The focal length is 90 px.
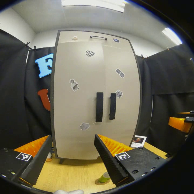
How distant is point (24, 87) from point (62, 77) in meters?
0.873

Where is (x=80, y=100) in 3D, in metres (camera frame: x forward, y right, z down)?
(0.430, -0.084, 0.022)

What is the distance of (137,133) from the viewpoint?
1.302 meters

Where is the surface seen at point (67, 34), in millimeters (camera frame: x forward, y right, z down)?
(408, -155, -472)

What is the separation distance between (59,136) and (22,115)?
77.5 centimetres

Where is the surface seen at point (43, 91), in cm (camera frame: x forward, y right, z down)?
(98.3, -69.5, -8.3)

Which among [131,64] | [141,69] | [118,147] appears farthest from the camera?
[141,69]

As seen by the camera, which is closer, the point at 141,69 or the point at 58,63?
the point at 58,63

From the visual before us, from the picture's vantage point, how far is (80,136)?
0.440m

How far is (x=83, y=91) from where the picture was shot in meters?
0.430

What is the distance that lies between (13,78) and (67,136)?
2.906 feet

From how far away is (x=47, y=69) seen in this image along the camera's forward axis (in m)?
0.971

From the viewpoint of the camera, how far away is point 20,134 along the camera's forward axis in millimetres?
650

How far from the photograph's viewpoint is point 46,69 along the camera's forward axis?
96.2 centimetres

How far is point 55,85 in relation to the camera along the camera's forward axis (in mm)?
417

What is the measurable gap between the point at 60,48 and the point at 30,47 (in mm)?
941

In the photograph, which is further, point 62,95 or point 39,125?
point 39,125

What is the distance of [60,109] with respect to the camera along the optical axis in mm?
421

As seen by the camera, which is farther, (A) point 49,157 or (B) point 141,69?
(B) point 141,69

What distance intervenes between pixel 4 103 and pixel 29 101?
43.3 cm

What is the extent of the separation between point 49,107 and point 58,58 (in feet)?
2.788

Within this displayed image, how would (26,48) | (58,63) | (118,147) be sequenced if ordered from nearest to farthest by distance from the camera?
(118,147) < (58,63) < (26,48)

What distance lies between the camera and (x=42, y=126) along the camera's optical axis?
101.2 centimetres
